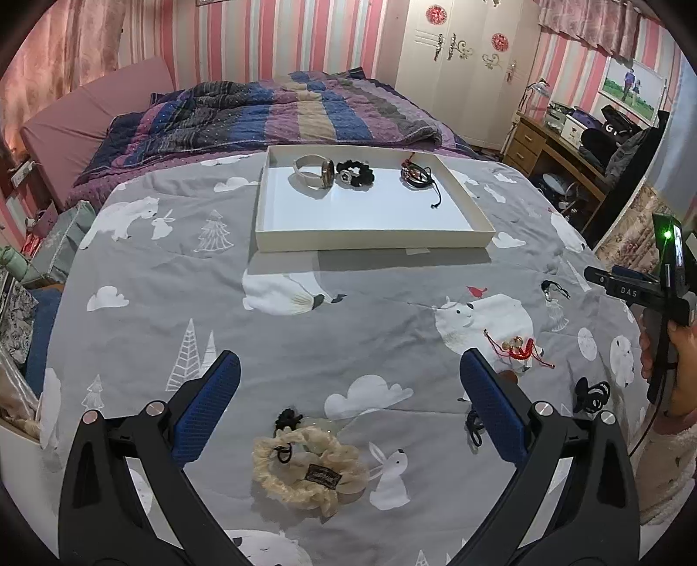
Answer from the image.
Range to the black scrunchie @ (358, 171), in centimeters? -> approximately 45.8 centimeters
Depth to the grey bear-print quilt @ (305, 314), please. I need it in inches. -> approximately 10.5 inches
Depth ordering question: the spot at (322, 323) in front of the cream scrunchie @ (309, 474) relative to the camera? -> no
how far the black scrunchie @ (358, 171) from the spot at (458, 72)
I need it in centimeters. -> approximately 248.3 centimeters
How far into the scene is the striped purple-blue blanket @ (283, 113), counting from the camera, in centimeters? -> approximately 118.1 centimeters
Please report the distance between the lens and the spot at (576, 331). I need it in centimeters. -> approximately 29.3 centimeters
